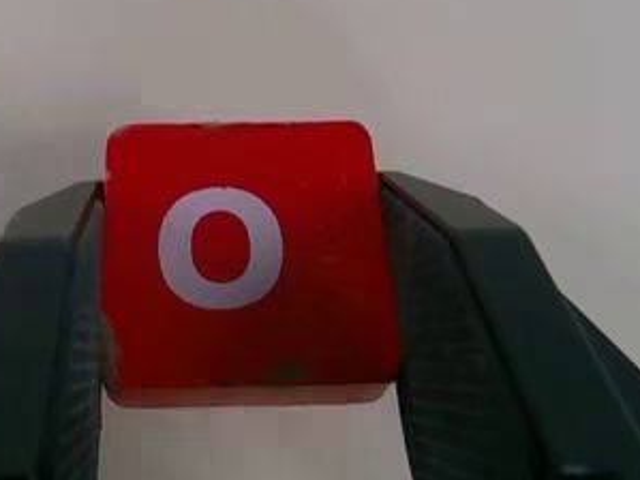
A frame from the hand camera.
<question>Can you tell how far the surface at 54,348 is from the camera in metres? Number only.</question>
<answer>0.065</answer>
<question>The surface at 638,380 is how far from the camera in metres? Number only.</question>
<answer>0.070</answer>
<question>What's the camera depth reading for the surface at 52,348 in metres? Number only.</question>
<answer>0.065</answer>
